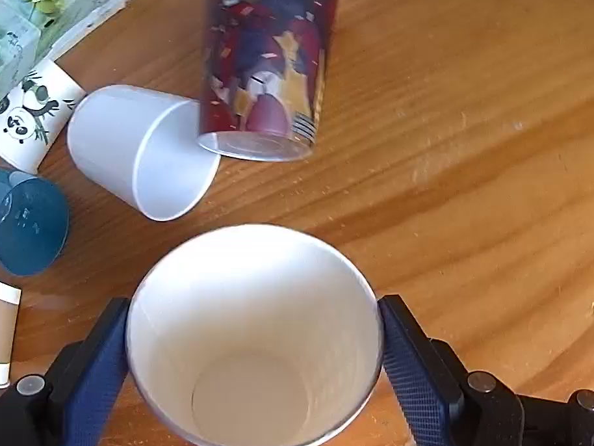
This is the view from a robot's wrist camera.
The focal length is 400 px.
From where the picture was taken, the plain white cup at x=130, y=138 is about 18.9 cm away.
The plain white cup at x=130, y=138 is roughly 5.9 cm across.
